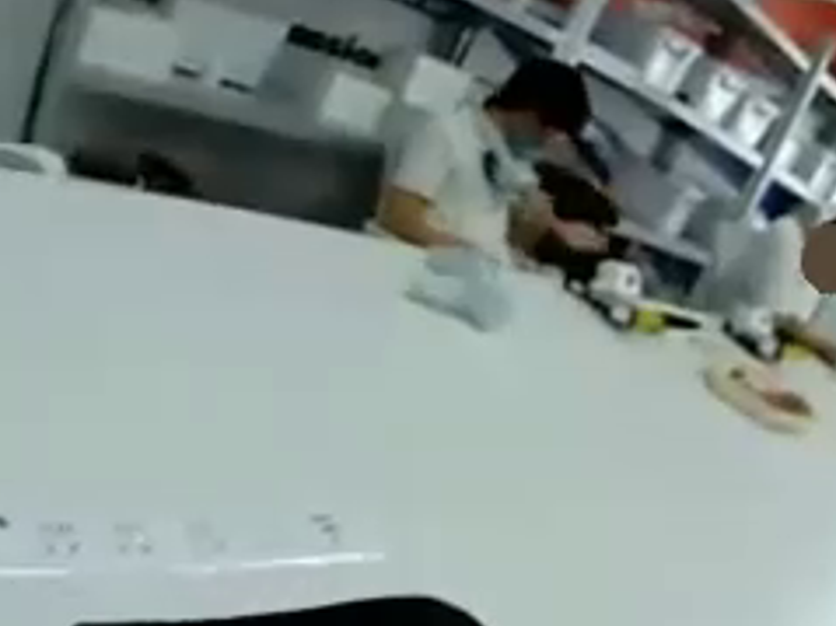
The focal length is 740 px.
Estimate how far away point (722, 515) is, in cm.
71.3
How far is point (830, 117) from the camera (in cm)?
408.5
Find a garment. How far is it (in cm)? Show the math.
Location: (452, 159)
Endpoints: (417, 130), (508, 207)
Apparent span = √((508 − 417)² + (207 − 130)²) = 119 px
True span ≈ 31.7 cm
Distance from the camera = focal length × true span ÷ apparent span = 740 × 31.7 ÷ 119 = 197.1 cm
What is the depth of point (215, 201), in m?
2.435
